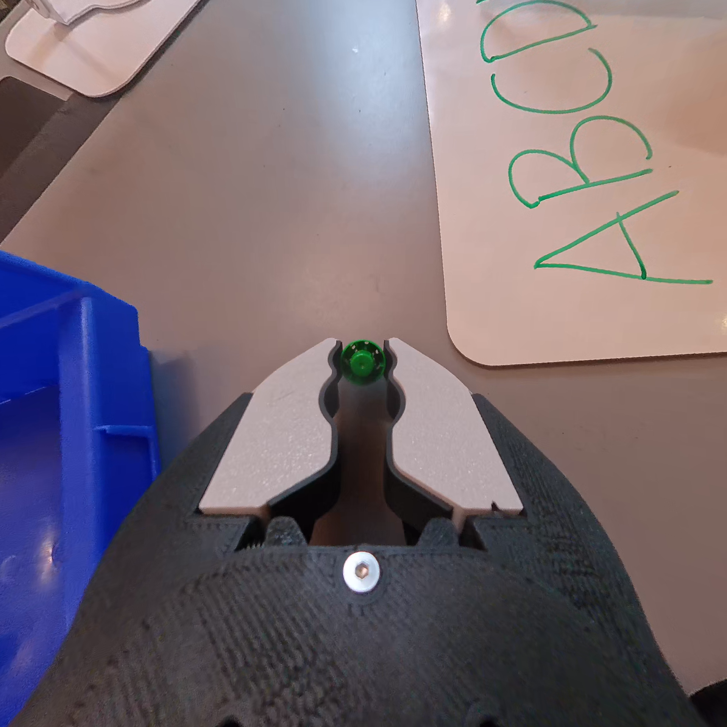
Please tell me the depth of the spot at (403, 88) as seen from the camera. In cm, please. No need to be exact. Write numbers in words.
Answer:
nineteen centimetres
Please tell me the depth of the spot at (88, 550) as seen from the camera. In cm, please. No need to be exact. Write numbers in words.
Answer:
ten centimetres
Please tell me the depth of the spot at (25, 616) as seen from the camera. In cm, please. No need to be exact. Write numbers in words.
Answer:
fifteen centimetres
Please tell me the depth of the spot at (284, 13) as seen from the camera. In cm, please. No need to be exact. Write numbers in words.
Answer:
twenty-two centimetres
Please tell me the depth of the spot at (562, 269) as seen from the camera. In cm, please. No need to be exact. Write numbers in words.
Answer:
fifteen centimetres
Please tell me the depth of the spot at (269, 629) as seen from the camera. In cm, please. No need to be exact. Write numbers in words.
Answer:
four centimetres
